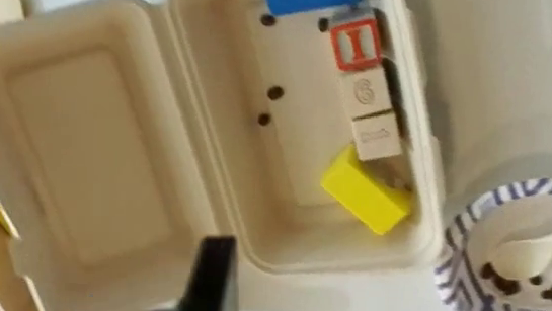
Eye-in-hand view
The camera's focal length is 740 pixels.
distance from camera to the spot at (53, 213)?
55.4 cm.
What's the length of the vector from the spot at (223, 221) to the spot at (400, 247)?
13.4 cm.
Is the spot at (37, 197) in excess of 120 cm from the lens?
No.
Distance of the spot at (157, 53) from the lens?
50.8 cm.
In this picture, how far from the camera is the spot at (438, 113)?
52.8 cm.
